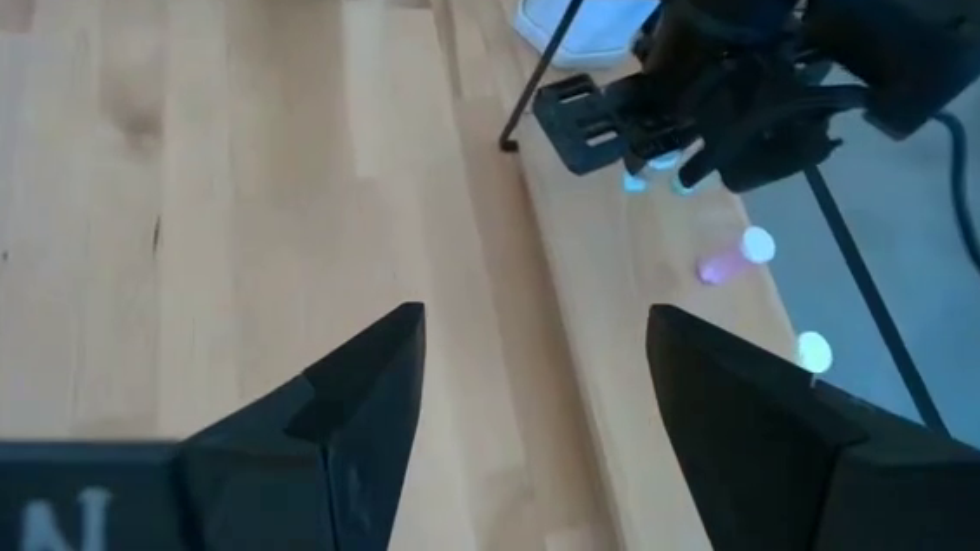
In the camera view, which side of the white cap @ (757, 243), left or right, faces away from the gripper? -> right
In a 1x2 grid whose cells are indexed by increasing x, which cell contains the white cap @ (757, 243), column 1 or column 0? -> column 1
